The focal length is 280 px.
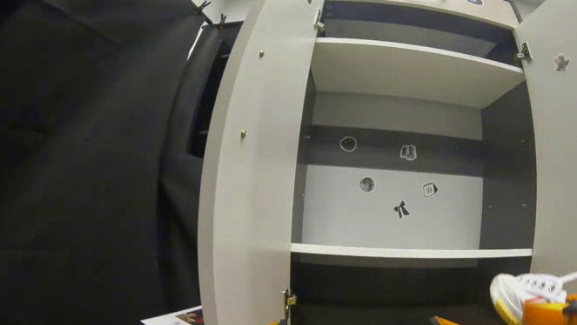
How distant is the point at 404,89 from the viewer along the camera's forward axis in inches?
25.40

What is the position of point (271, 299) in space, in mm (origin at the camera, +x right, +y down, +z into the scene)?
(-32, 195, 321)

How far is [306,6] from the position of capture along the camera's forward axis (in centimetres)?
41.7

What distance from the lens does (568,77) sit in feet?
0.857

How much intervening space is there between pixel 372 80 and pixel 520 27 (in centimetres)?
40.7

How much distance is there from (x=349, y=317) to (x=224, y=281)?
1.311 feet

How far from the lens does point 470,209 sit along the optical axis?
23.42 inches

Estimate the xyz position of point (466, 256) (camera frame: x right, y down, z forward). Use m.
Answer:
(0.266, 0.161, 0.337)

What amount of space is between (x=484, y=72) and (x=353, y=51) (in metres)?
0.287

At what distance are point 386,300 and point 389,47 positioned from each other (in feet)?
2.122

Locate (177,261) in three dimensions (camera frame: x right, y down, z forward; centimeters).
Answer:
(-42.2, 37.1, 88.9)

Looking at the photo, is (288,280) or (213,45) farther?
(213,45)

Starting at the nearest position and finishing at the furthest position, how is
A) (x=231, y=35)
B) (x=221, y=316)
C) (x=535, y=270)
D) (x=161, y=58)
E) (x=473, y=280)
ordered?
(x=221, y=316), (x=535, y=270), (x=473, y=280), (x=161, y=58), (x=231, y=35)

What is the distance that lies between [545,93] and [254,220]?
54.2cm

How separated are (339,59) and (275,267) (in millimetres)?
487

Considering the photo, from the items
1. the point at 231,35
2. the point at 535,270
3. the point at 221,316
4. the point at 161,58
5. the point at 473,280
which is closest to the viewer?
the point at 221,316

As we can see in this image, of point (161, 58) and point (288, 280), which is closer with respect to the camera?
point (288, 280)

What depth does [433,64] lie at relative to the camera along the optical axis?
50.5 cm

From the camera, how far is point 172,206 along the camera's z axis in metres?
0.922

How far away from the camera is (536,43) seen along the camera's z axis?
0.350 metres

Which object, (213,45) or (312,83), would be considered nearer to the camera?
(312,83)

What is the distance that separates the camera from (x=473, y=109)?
64.0cm

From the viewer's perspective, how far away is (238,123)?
24.4 cm
